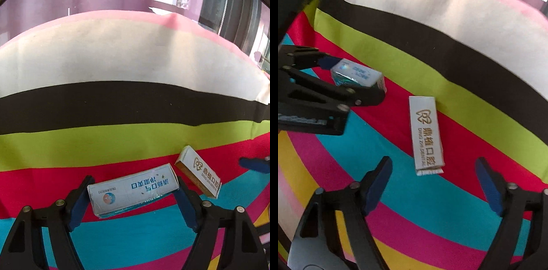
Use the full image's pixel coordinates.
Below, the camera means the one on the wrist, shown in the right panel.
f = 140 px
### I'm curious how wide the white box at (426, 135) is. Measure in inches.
1.3 inches wide.

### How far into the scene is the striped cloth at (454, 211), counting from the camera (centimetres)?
Maybe 14.2 centimetres.

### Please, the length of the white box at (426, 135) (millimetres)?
Maybe 93 millimetres.

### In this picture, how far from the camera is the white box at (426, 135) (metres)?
Approximately 0.157 metres.

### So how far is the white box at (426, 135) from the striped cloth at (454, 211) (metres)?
Roughly 0.101 metres.

